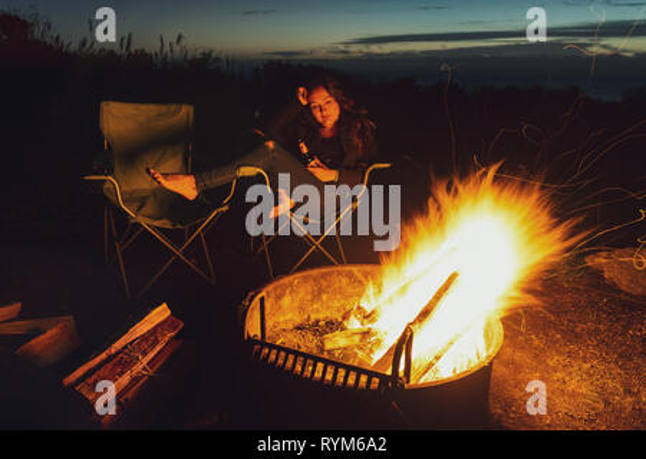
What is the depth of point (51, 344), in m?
2.185
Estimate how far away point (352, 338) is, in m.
1.994
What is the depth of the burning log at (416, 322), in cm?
171.6
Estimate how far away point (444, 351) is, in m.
1.797
